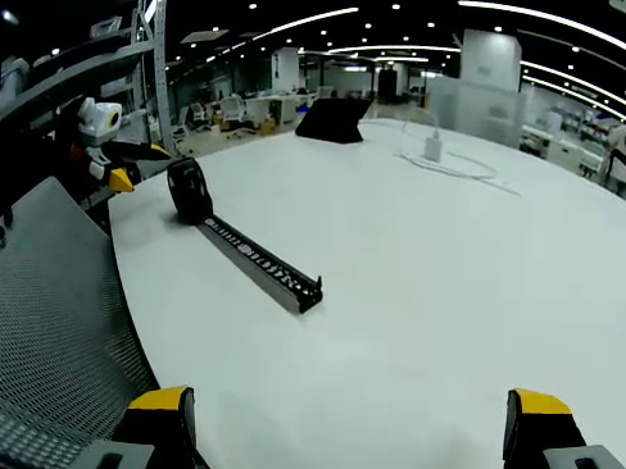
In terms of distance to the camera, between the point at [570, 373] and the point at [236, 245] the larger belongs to the point at [236, 245].
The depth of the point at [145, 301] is 22 centimeters.
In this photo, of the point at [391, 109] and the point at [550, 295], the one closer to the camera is the point at [550, 295].
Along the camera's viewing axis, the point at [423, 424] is 12 centimeters out.
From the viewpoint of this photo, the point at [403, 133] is 80 centimeters away.
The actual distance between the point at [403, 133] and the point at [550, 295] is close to 73 centimeters.
